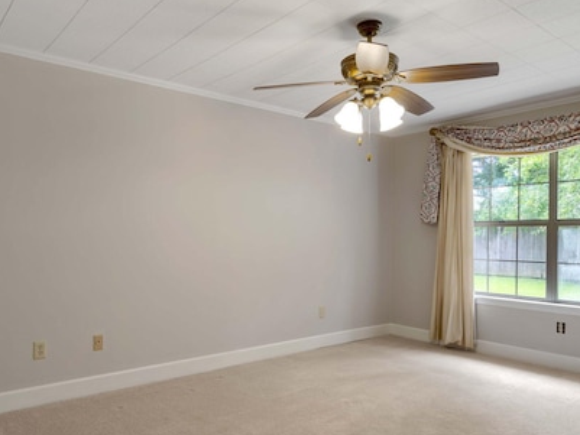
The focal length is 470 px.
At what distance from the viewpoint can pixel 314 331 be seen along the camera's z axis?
16.1ft

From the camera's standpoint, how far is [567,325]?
4.29m

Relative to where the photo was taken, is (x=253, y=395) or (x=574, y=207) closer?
(x=253, y=395)

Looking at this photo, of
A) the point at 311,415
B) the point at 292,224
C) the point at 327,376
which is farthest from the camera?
the point at 292,224

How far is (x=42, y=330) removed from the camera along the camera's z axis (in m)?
3.20

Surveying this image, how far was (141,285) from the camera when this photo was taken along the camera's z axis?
368 centimetres

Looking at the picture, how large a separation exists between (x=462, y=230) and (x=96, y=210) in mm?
3531

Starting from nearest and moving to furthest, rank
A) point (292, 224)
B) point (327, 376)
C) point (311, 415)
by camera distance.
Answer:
1. point (311, 415)
2. point (327, 376)
3. point (292, 224)

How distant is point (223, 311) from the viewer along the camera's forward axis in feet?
13.7

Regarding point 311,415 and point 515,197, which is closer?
point 311,415

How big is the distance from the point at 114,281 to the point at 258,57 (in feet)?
6.40

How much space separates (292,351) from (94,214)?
234cm

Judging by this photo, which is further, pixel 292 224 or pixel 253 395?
pixel 292 224

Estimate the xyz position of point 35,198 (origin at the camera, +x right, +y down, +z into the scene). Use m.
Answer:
(-1.75, -0.13, 3.20)

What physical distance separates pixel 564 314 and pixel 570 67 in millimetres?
2145

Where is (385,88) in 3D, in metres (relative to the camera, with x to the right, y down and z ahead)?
(0.56, -0.76, 2.89)

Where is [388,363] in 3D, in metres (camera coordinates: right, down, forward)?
(0.91, 1.36, 4.34)

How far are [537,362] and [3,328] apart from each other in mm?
4487

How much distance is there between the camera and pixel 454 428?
2895 millimetres

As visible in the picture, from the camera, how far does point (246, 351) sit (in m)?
4.30

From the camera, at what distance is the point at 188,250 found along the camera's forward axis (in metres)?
3.97

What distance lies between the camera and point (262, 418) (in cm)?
300

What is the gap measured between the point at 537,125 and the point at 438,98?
0.96 meters
